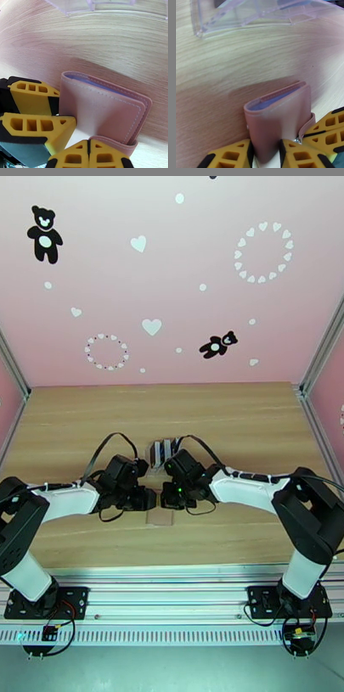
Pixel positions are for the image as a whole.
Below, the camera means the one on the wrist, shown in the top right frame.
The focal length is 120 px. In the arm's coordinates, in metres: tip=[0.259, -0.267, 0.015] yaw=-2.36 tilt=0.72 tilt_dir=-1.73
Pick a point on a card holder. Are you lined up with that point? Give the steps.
Card holder: pixel (277, 116)
Going straight down, the gripper lands at: (267, 143)
Offset right in the picture: about 0.003 m
Offset up in the picture: about 0.027 m
Picture right, in the arm's axes = (cos(yaw), sin(yaw)) = (cos(-2.36), sin(-2.36)) = (-0.710, -0.704)
Picture up, in the arm's axes = (-sin(yaw), cos(yaw)) = (0.704, -0.710)
Move = offset right * picture right + offset up * picture up = 0.003 * (-0.710, -0.704) + 0.027 * (0.704, -0.710) = (0.017, -0.021) m
Goal = tip + move = (0.259, -0.267) + (0.017, -0.021) = (0.276, -0.288) m
Length of the move = sqrt(0.017^2 + (-0.021)^2) = 0.027 m
Lined up (within 0.02 m)? 0.027 >= 0.02, so no
